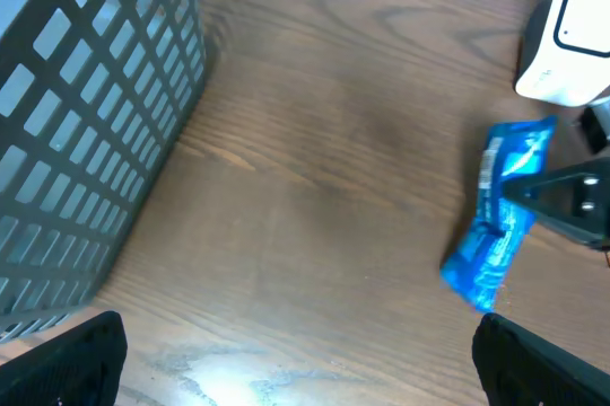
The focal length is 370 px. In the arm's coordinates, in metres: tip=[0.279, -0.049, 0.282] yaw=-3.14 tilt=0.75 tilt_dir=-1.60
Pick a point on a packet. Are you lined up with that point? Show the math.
Packet: at (498, 214)
Going straight down, the gripper lands at: (286, 318)
Error right in the picture ≈ 0.194 m
Error up in the picture ≈ 0.095 m
Picture right, in the arm's axes = (cos(yaw), sin(yaw)) = (cos(-3.14), sin(-3.14)) = (-1.000, -0.002)
Picture up, in the arm's axes = (-sin(yaw), cos(yaw)) = (0.002, -1.000)
Move = error right × picture right + error up × picture up = 0.194 × (-1.000, -0.002) + 0.095 × (0.002, -1.000) = (-0.194, -0.095) m
New position = tip + move = (0.279, -0.049) + (-0.194, -0.095) = (0.085, -0.144) m
Distance to move = √((-0.194)² + (-0.095)²) = 0.216 m
Lined up (within 0.02 m)? 0.216 ≥ 0.02, so no
